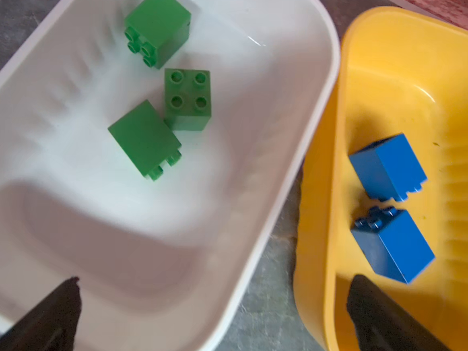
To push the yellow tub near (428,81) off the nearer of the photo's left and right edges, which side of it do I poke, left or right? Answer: Left.
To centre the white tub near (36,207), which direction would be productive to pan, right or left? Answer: Left.
